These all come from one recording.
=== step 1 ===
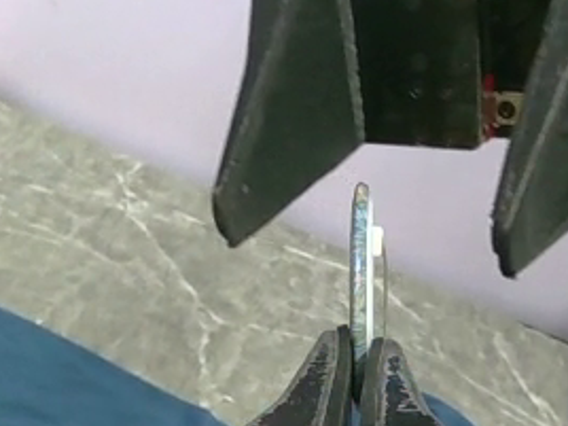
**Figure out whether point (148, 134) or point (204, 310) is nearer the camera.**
point (204, 310)

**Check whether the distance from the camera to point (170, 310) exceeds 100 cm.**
no

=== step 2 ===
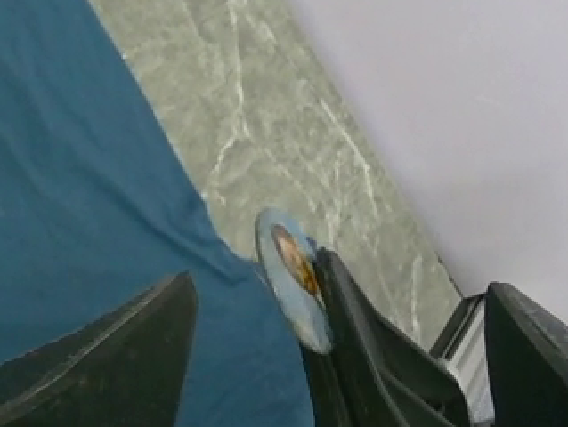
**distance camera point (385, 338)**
roughly 21.9 cm

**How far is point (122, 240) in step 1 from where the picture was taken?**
roughly 76.0 cm

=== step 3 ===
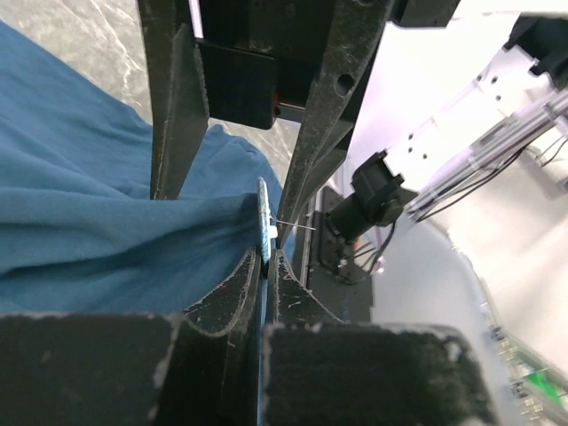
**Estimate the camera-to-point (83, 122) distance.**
roughly 38.3 cm

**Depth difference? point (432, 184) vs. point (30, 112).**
roughly 47.4 cm

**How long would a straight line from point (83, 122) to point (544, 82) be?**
roughly 50.2 cm

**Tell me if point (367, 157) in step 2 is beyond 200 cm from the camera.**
no

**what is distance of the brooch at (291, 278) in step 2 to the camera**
roughly 18.7 cm

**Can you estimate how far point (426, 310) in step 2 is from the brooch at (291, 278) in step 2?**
roughly 66.1 cm

